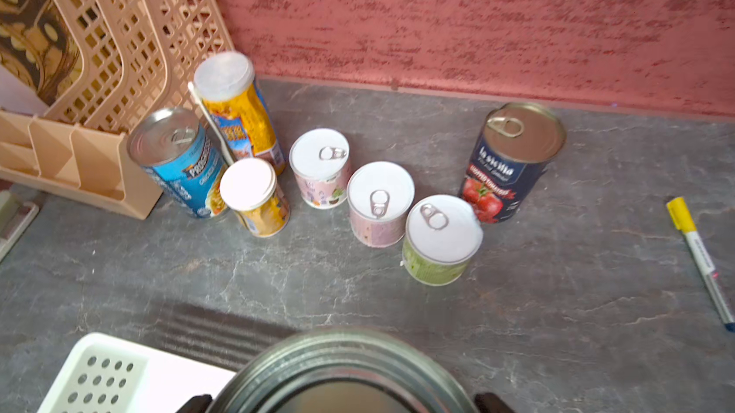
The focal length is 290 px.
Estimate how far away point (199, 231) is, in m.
0.412
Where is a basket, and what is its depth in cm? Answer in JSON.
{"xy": [120, 388], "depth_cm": 30.5}
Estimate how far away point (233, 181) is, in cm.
34.5
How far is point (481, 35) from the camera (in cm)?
41.8
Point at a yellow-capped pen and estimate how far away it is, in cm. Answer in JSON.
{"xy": [681, 215], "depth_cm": 33.0}
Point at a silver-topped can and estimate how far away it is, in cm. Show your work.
Pixel: (320, 163)
Edge pixels: (295, 175), (350, 161)
Size in pixels = √((350 - 295)² + (175 - 161)²) = 57 px
True size ≈ 6.9 cm
Depth = focal length × true size / size in pixels = 290 × 6.9 / 57 = 35.1 cm
